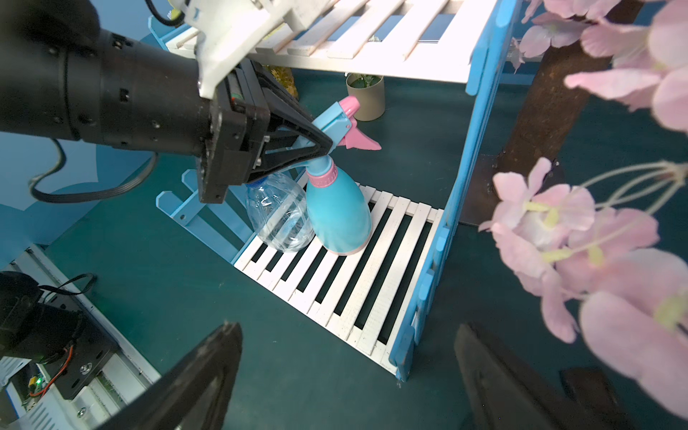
Operator: Please say distance from gripper finger tip until the teal bottle located at (339, 212).
Robot: 22 centimetres
